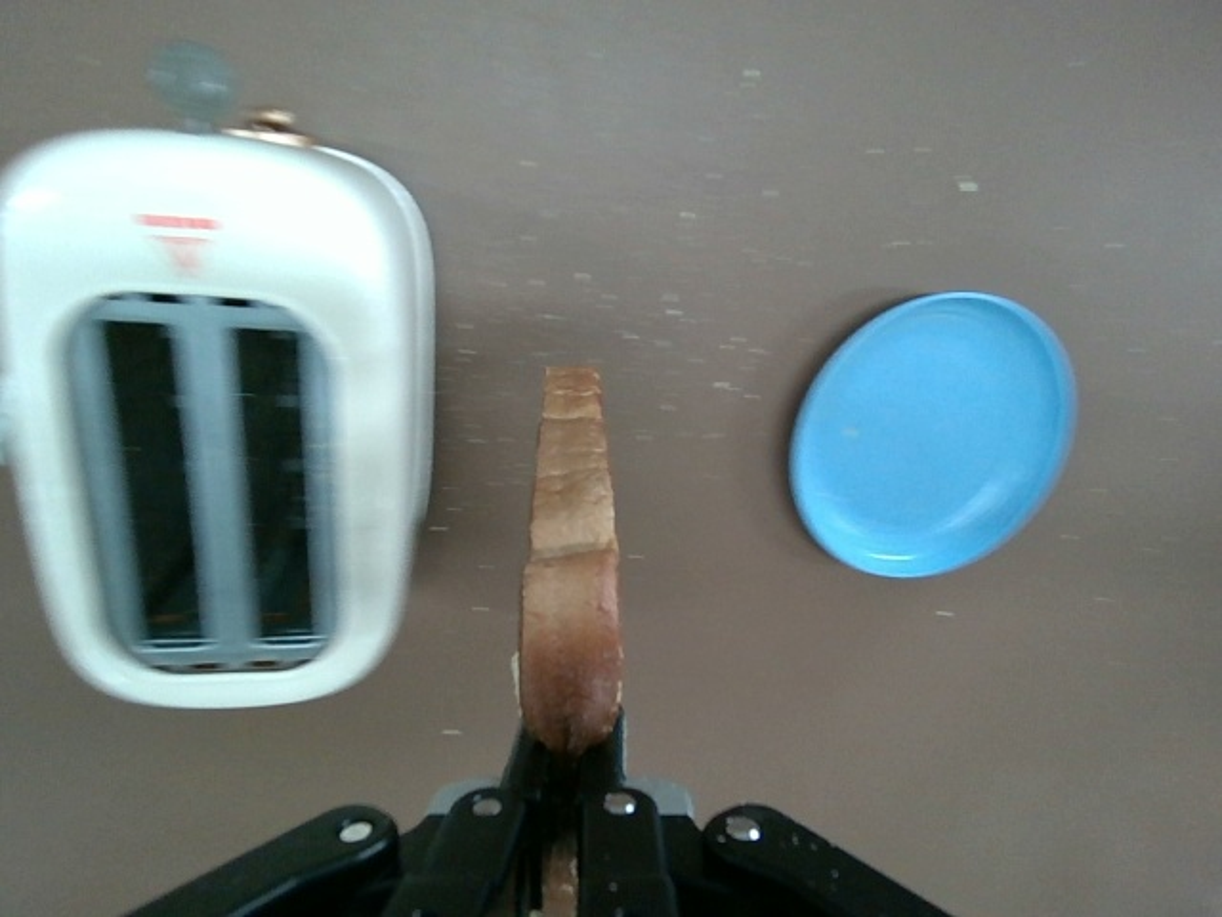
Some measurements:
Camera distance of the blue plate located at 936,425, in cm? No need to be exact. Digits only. 50
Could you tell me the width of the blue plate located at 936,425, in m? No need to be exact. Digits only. 0.20
